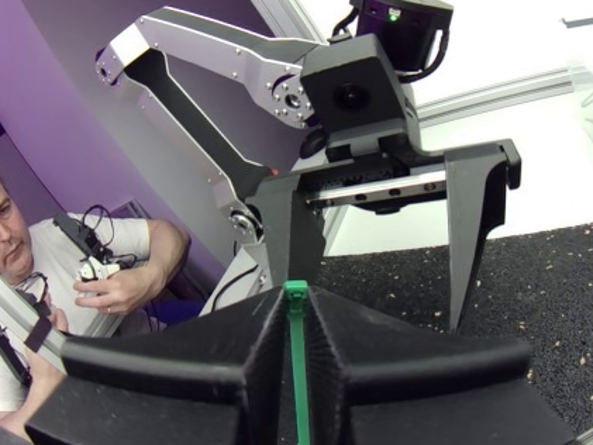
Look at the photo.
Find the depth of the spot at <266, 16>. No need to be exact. 0.56 meters
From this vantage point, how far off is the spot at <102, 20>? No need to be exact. 1.09 meters
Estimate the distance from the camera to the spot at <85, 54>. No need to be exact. 1.05 meters
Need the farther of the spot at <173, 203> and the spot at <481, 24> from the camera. the spot at <173, 203>
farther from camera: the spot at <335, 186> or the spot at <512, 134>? the spot at <512, 134>
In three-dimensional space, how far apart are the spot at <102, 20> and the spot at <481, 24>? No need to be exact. 1.55 meters
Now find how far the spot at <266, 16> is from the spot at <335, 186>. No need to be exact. 0.56 meters
